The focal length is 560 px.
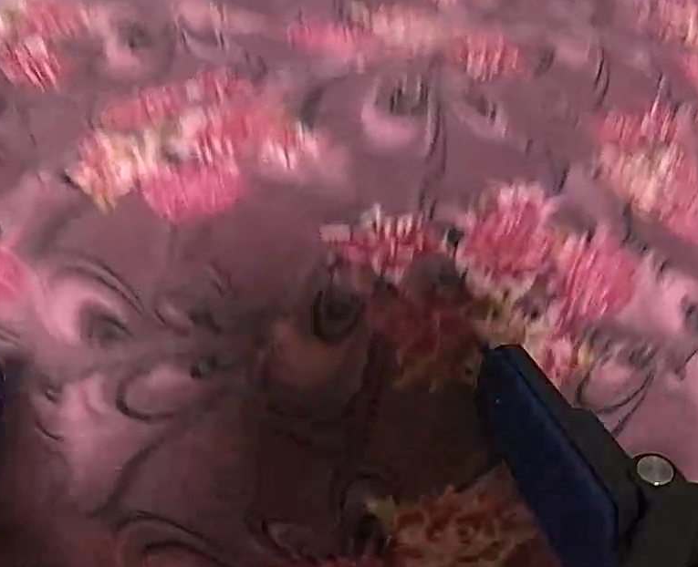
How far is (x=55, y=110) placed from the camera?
13.7 centimetres

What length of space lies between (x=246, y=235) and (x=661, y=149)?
5.40 inches

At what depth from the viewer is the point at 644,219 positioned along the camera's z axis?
0.142 meters

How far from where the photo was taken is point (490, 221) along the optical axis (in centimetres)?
13.0

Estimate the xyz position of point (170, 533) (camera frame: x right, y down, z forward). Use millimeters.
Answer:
(-33, 51, 100)

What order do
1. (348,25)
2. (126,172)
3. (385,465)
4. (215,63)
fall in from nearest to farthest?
(385,465), (126,172), (215,63), (348,25)

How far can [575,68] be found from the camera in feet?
0.535

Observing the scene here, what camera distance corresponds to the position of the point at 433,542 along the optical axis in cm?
10.6

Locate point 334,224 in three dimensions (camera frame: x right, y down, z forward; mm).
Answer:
(-3, -13, 128)

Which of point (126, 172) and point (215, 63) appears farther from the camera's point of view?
point (215, 63)

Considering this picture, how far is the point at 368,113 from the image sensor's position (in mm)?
145

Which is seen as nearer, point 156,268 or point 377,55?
point 156,268

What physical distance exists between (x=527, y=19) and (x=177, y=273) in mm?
157

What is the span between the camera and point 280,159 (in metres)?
0.135

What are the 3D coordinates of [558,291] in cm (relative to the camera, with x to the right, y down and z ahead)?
(5.0, 0.3, 12.6)

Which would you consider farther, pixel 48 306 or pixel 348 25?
pixel 348 25

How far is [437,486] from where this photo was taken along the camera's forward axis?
0.361ft

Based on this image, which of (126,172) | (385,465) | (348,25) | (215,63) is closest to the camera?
(385,465)

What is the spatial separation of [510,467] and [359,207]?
0.221 feet

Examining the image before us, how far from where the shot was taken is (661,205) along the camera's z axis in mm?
148

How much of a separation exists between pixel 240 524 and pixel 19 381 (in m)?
0.057

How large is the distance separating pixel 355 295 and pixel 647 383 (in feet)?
0.249

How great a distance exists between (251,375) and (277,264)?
2.5 cm
